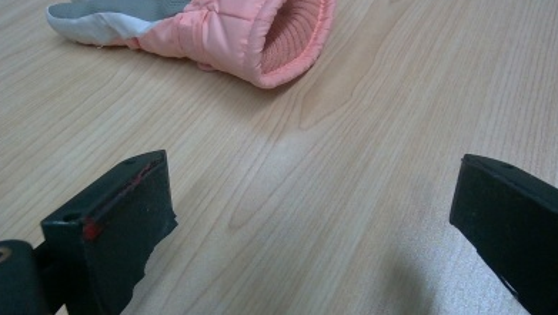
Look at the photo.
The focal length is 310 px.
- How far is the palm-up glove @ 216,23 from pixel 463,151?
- 13.2 cm
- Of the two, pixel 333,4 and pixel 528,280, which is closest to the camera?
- pixel 528,280
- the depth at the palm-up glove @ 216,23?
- 15.4 cm
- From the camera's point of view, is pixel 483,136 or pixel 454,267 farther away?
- pixel 483,136
